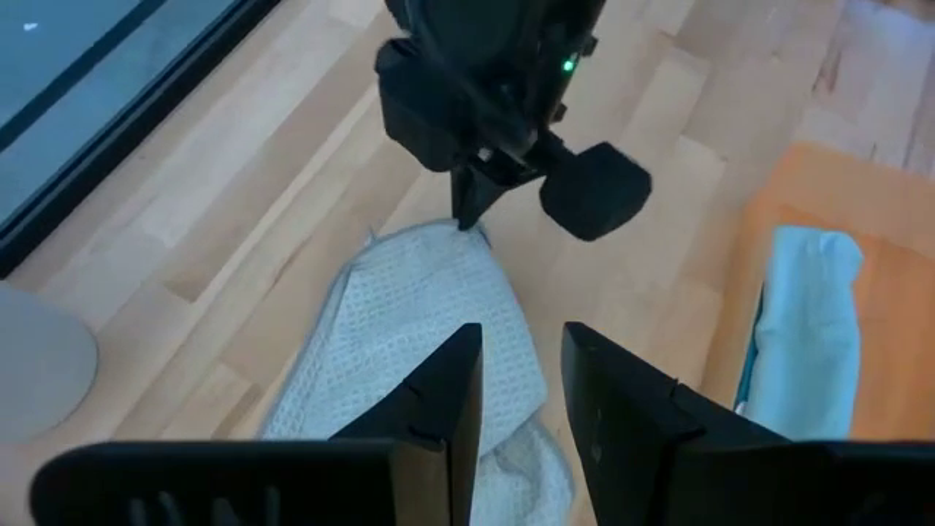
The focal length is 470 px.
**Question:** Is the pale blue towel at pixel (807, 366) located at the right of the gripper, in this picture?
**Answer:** Yes

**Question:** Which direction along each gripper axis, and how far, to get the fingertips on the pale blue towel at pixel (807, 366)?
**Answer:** Right 229 millimetres, down 125 millimetres, forward 196 millimetres

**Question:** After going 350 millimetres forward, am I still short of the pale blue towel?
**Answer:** No

